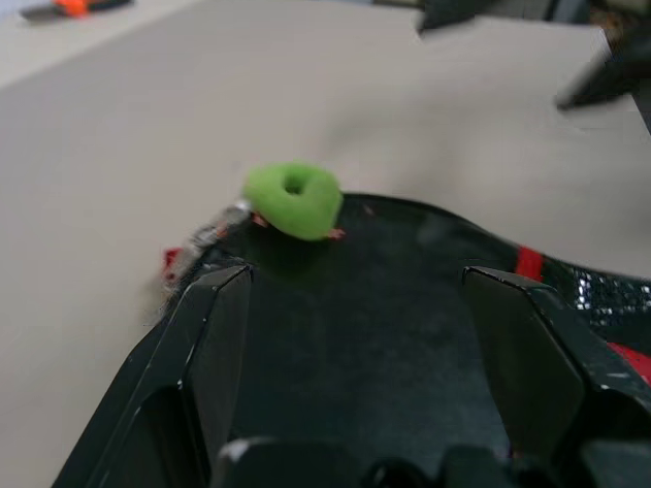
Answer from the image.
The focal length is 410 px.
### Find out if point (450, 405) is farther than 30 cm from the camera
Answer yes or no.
no

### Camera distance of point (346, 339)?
18.6 cm

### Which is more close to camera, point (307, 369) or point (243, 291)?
point (243, 291)

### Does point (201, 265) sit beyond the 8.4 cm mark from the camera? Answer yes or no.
yes

